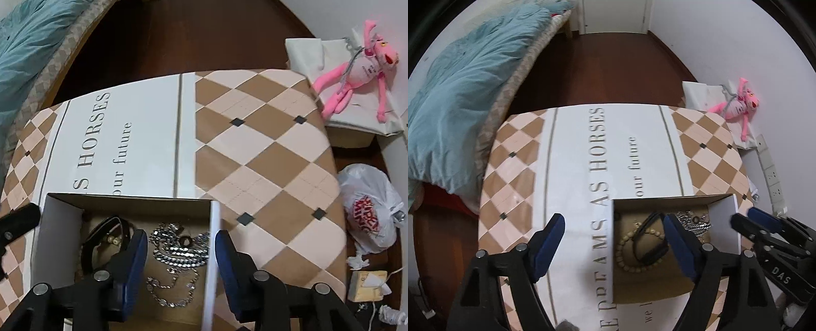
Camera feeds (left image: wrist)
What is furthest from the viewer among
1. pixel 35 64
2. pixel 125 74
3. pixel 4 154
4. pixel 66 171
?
pixel 125 74

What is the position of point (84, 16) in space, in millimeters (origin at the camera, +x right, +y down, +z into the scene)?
(-490, -674, 632)

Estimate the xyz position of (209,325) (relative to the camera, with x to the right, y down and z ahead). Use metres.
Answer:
(0.007, 0.108, 0.112)

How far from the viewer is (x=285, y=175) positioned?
22.3 centimetres

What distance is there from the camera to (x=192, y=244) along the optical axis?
202mm

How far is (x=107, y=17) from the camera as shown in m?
1.552

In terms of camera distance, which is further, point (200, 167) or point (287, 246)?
point (200, 167)

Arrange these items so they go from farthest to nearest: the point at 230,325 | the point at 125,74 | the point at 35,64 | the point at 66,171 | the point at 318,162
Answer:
the point at 125,74
the point at 35,64
the point at 66,171
the point at 318,162
the point at 230,325

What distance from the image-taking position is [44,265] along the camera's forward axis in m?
0.154

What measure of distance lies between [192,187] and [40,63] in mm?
603

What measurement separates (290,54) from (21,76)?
88.7cm

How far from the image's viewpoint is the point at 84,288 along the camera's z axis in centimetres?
5.8

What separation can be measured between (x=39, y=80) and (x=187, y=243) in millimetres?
616

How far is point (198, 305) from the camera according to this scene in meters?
0.176

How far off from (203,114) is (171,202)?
0.488 ft

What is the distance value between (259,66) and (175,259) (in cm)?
99.4

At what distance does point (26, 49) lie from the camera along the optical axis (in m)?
0.371

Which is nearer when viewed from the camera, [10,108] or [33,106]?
[10,108]

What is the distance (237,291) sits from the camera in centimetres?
6.8

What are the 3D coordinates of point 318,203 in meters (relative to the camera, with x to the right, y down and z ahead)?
(0.126, 0.039, 0.204)

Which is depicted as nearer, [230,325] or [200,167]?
[230,325]

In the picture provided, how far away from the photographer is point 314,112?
0.832 ft

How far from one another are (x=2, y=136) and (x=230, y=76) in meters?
0.512
